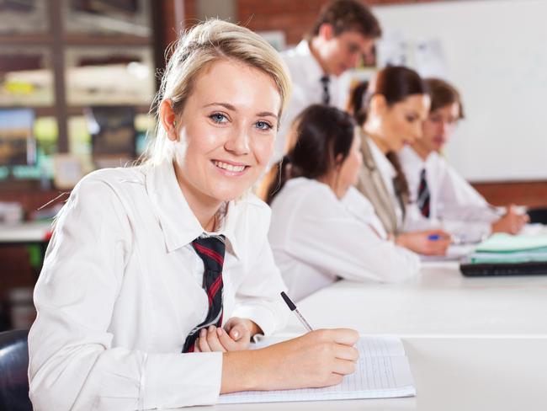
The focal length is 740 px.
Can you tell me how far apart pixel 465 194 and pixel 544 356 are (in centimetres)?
286

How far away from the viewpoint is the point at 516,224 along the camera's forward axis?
3135 millimetres

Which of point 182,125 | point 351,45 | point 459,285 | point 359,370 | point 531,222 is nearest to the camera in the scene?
point 359,370

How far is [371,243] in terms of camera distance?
214 cm

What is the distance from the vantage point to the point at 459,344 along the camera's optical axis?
1313 millimetres

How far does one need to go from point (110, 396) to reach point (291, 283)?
1.21 meters

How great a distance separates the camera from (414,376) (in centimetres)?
113

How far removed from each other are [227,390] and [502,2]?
4.50m

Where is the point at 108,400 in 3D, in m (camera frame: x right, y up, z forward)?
(-0.22, -0.26, 1.01)

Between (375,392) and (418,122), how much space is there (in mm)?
2209

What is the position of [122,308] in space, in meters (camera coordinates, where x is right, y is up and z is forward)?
(-0.25, -0.17, 1.25)

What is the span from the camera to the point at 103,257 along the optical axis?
1.13 meters

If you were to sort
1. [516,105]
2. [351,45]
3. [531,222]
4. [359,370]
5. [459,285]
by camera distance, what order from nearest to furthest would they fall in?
[359,370]
[459,285]
[351,45]
[531,222]
[516,105]

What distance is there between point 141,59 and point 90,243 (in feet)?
14.8

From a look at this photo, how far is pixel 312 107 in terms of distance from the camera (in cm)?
238

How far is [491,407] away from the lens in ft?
3.19

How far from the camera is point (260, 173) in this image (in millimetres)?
1388

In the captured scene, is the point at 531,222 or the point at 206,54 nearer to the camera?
the point at 206,54

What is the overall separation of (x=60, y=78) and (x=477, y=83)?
9.71ft

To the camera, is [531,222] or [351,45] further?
[531,222]

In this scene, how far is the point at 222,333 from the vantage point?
1.30m

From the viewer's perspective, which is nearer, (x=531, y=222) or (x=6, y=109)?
(x=531, y=222)

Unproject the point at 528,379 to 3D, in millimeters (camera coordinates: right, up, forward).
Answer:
(375, -255, 1092)
